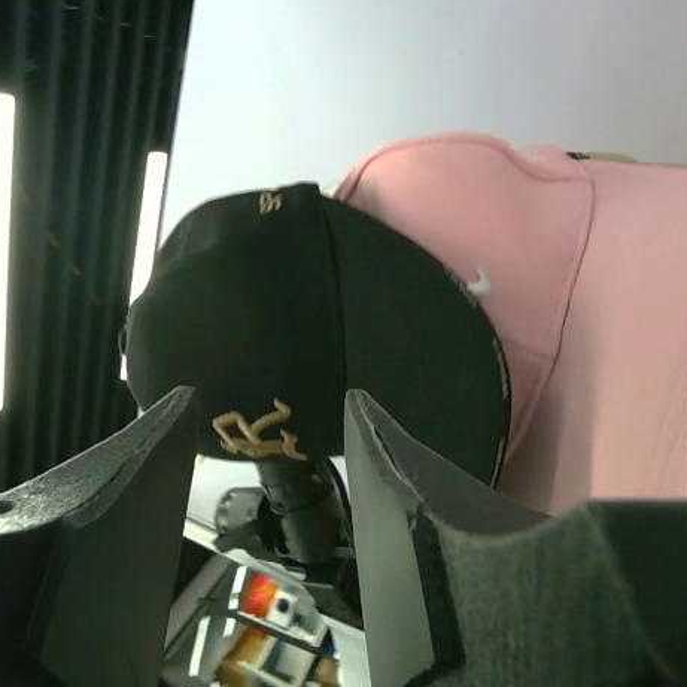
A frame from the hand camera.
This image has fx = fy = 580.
Toward which side of the picture must the pink hat be pushed to come into line with the gripper? left
Imagine someone sliding the black cap seen at [285, 300] over to the pink hat. Right or left, in the image? right
